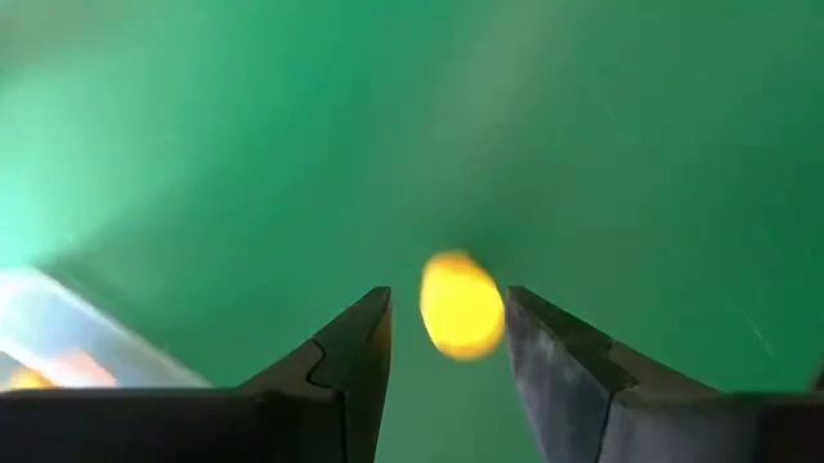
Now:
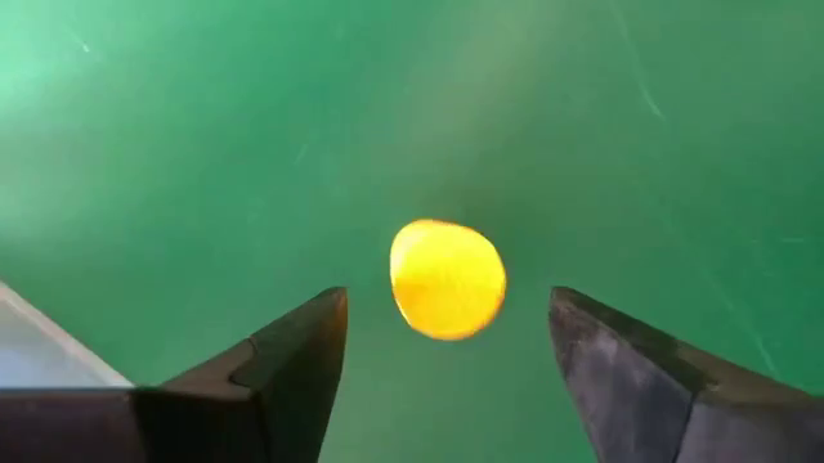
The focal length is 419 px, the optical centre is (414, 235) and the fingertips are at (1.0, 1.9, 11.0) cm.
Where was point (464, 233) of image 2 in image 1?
[471, 265]
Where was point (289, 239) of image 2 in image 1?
[344, 279]
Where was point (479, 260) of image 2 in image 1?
[482, 290]
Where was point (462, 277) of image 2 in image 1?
[471, 305]
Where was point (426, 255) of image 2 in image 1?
[444, 285]
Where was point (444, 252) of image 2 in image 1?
[457, 283]
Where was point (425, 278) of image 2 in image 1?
[444, 306]
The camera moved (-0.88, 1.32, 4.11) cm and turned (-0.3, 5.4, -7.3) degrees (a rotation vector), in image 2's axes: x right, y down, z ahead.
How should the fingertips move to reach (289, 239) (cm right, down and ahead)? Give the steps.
Same point in image 1: (344, 279)
Lens distortion: small
With the camera's turn undone = (344, 279) rotated by (0.3, -5.4, 7.3) degrees = (298, 266)
Disparity in y = 266 − 239 = 27 px
Pixels from centre = 266 − 235 = 31 px
Depth = (focal length × move down − pixels from centre × move ahead) ÷ disparity = (419 × 1.32 − 31 × 4.11) ÷ 27 = (553.08 − 127.41) ÷ 27 = 425.67 ÷ 27 = 15.8 cm
Right of the camera = (x − centre x) × depth ÷ focal length = (289 − 414) × 15.8 ÷ 419 = -4.7 cm
Down from the camera = (y − centre y) × depth ÷ focal length = (239 − 235) × 15.8 ÷ 419 = 0.2 cm
Offset = (right, down, depth) − fingertips = (-4.7, 0.2, 15.8) − (1.0, 1.9, 11.0) = (-5.7, -1.7, 4.8) cm
Between the fingers? no
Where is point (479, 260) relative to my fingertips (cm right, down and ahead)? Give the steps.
Same point in image 1: (482, 290)
Lens distortion: small
With the camera's turn undone = (482, 290) rotated by (0.3, -5.4, 7.3) degrees = (435, 293)
Disparity in x = 435 − 479 = -44 px
Pixels from centre = 435 − 414 = 21 px
Depth = (focal length × move right − pixels from centre × move ahead) ÷ disparity = (419 × (-0.88) − 21 × 4.11) ÷ (-44) = (-368.72 − 86.31) ÷ (-44) = -455.03 ÷ (-44) = 10.3 cm
Right of the camera = (x − centre x) × depth ÷ focal length = (479 − 414) × 10.3 ÷ 419 = 1.6 cm
Down from the camera = (y − centre y) × depth ÷ focal length = (260 − 235) × 10.3 ÷ 419 = 0.6 cm
Offset = (right, down, depth) − fingertips = (1.6, 0.6, 10.3) − (1.0, 1.9, 11.0) = (0.6, -1.3, -0.7) cm
Between the fingers? maybe
